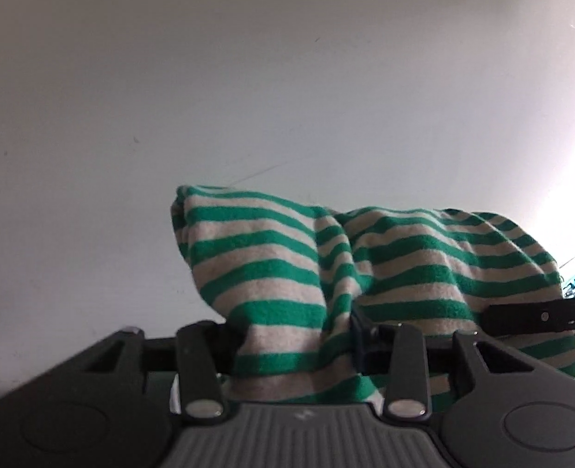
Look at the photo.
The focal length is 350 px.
Operator: what depth is the spot at pixel (351, 59) at
Report lengths in centimeters. No need to be exact. Write numbers in words.
Robot: Thirty-two centimetres
Operator: What depth would a depth sensor at the camera report for the spot at pixel (281, 176) (centimeters)? No need to be exact. Write numbers in words.
Robot: Thirty-seven centimetres
Operator: Give the 3D distance separating the spot at pixel (23, 308) and the spot at pixel (563, 168). Report lengths in centimeters. No need to be exact. Write numbers in words.
Robot: One hundred five centimetres
Operator: Guess how far the spot at pixel (178, 79) is from the lens. Report lengths in centimeters. No need to be exact. Write numbers in words.
Robot: Twenty-eight centimetres
Operator: From the spot at pixel (425, 33), how far is the spot at pixel (178, 79) (centimeters)? No need to be exact. Write numbers in words.
Robot: Twenty-eight centimetres
Operator: Compute the depth of the spot at pixel (563, 168) in camera coordinates. Report lengths in centimeters. No need to be exact. Write numbers in words.
Robot: Sixty-two centimetres
Operator: Depth of the spot at pixel (23, 308) from the viewer (centimeters)? No need to be exact. Write numbers in words.
Robot: Thirty-three centimetres
Operator: Looking at this photo, what's the depth of the spot at pixel (425, 33) (centimeters)? No need to be exact. Write numbers in words.
Robot: Thirty-three centimetres
